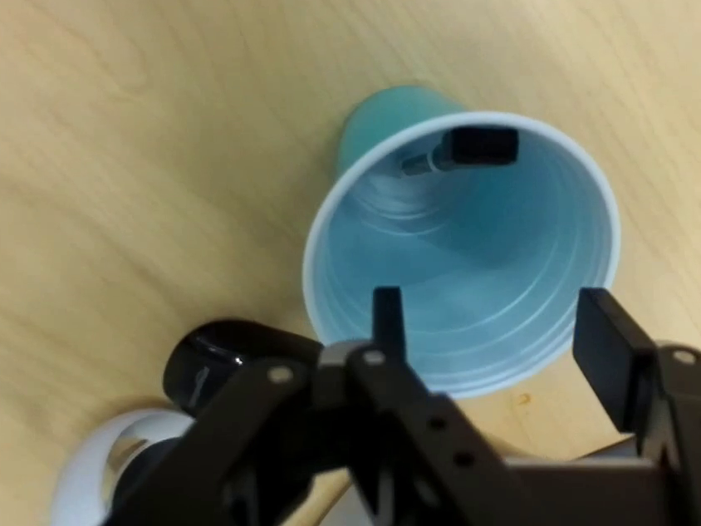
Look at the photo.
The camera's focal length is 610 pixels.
Find the depth of the dark marker seen at (482, 145). Measure in millimetres.
164 millimeters.
Find the depth of the spot at pixel (366, 365). Measure in millimetres.
122 millimeters.
Find the depth of the spot at pixel (530, 404). Measure in millimetres.
361 millimeters.
